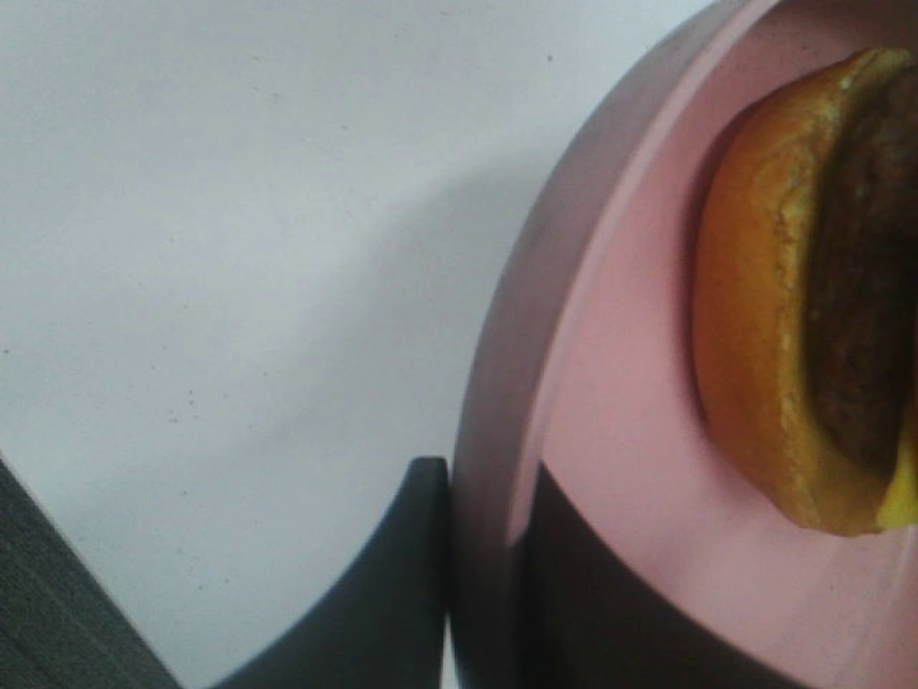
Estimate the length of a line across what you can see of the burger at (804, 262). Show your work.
Real span: about 8.9 cm
Endpoints: (804, 78), (804, 526)
Span in pixels = 526 - 78 = 448 px
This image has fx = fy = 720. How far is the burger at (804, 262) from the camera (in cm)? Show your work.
Depth = focal length * real span / span in pixels = 720 * 8.9 / 448 = 14.3 cm
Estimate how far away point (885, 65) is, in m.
0.140
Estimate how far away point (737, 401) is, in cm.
14.9
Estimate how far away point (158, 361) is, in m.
0.204
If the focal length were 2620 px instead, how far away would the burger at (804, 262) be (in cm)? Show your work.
Depth = focal length * real span / span in pixels = 2620 * 8.9 / 448 = 52.0 cm
